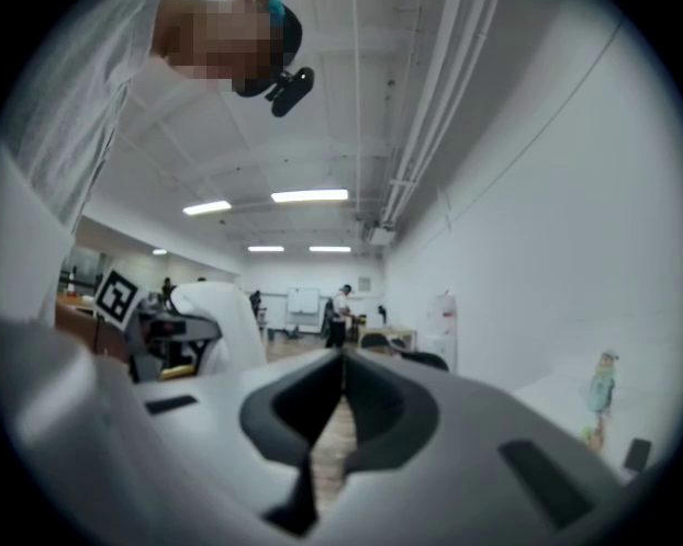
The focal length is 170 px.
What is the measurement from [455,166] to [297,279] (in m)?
5.719

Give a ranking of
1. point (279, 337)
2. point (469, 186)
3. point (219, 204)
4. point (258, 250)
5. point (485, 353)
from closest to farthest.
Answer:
point (485, 353), point (469, 186), point (219, 204), point (279, 337), point (258, 250)

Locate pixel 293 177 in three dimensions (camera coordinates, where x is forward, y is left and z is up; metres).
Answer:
(2.919, 0.951, 1.897)

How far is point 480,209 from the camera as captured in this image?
116.8 cm

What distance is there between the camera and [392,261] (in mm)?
4653

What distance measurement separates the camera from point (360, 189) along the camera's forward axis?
321.7 centimetres

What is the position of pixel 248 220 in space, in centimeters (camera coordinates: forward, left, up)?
(436.8, 273.4, 152.3)

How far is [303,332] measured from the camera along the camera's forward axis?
19.039 ft

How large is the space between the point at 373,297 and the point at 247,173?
17.189 ft

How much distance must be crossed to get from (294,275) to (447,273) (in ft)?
17.417

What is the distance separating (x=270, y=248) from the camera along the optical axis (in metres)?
5.141

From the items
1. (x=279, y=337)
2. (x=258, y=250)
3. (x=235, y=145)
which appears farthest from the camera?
(x=258, y=250)

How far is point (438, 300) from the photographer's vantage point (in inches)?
65.07

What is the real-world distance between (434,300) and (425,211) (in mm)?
1514

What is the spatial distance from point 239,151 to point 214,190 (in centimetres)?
151.9

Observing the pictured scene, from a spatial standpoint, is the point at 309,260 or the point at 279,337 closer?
the point at 279,337

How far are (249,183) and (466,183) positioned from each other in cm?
380.8

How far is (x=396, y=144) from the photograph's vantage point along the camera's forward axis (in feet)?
5.889

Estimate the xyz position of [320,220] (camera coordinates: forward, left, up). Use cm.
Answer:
(436.7, 58.7, 142.7)

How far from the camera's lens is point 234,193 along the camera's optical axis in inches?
129.97

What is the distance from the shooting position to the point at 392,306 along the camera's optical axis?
177.13 inches

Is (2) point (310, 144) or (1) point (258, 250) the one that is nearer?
(2) point (310, 144)

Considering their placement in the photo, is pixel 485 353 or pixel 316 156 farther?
pixel 316 156
